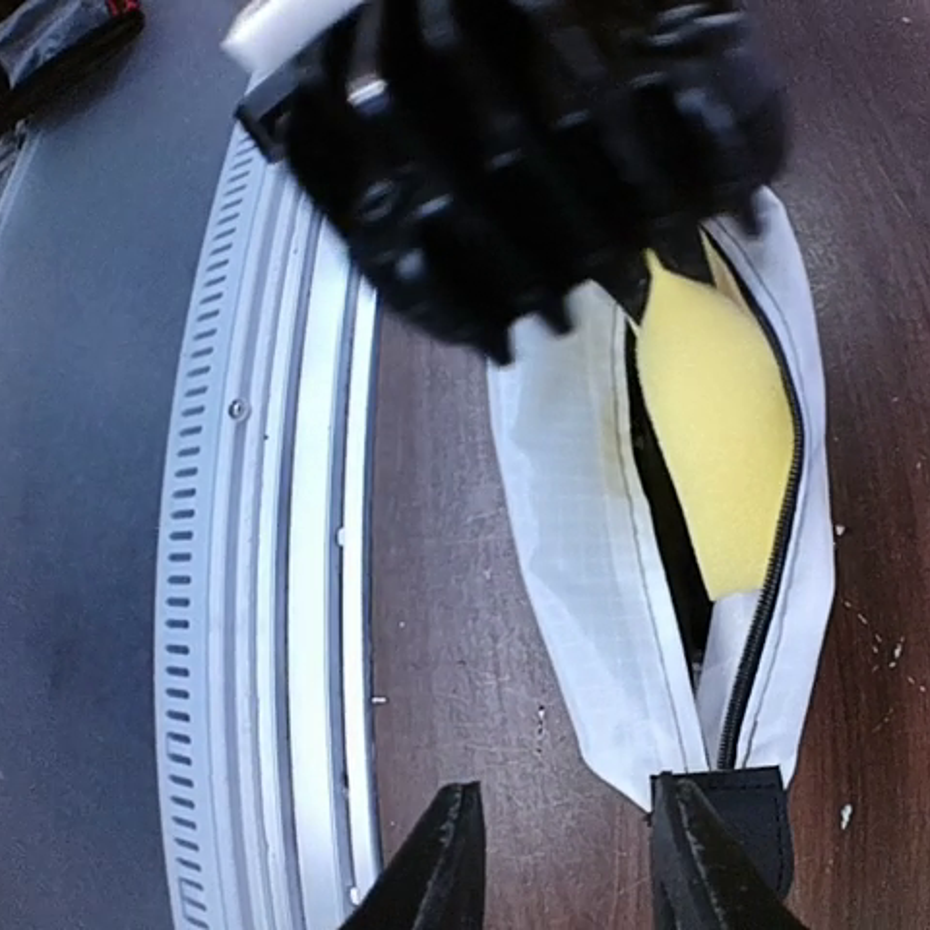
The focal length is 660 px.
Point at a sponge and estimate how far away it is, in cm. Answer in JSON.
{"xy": [708, 367], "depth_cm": 13.3}
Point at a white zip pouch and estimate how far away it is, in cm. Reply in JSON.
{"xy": [659, 702], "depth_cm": 14.1}
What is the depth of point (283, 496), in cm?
28.2
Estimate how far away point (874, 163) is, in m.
0.25
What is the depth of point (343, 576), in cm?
26.5
